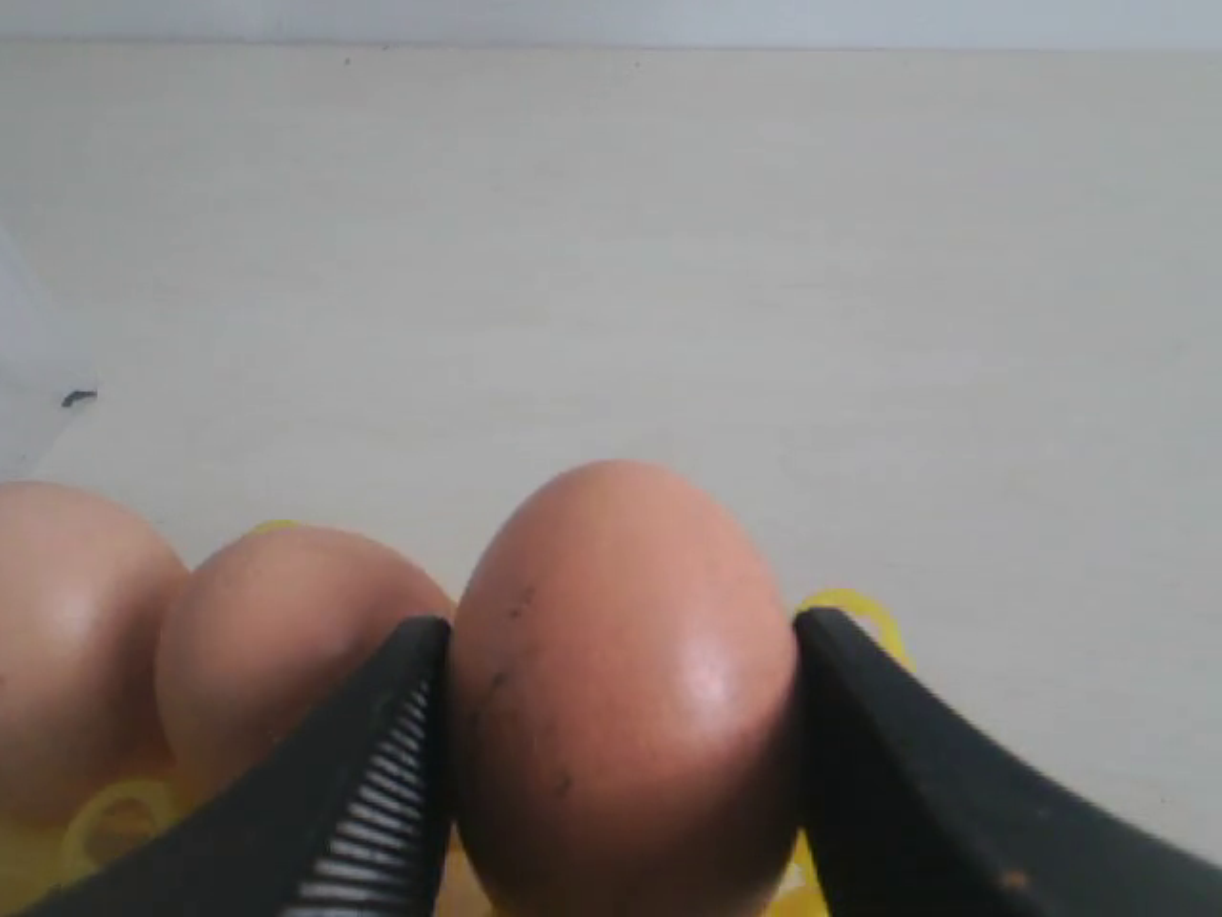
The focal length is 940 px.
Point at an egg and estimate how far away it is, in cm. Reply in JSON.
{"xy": [625, 744], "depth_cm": 8.6}
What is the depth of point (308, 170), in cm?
32.5
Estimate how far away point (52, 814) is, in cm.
13.6
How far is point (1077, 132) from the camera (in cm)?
31.4
